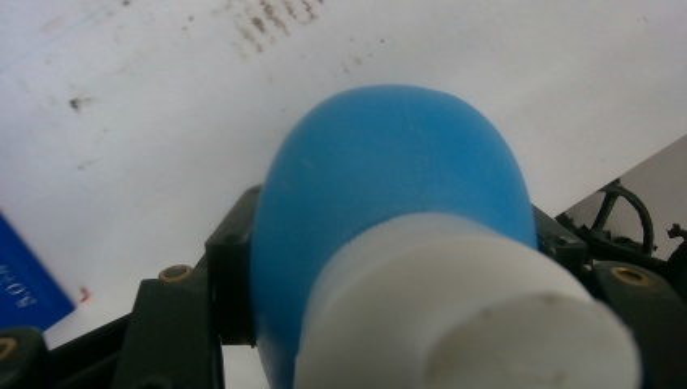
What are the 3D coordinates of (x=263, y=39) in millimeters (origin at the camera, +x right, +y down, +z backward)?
(-55, -107, -241)

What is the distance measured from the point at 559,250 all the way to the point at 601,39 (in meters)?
0.260

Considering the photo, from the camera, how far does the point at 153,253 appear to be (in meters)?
0.255

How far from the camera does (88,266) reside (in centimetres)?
25.2

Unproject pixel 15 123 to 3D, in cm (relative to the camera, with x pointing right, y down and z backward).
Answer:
(-22.0, -4.8, -23.4)

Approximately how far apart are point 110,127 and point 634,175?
1.124 m

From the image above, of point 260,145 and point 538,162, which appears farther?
point 538,162

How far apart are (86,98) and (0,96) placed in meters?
0.053

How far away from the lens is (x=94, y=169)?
9.57 inches

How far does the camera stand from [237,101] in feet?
0.805

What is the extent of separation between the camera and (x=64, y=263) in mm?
251

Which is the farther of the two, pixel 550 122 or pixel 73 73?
pixel 550 122

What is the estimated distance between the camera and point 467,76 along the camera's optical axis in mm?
259

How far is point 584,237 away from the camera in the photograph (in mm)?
838

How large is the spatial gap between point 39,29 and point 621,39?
1.349 ft

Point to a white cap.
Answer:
[478, 316]

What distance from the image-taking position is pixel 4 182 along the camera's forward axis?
0.239 meters
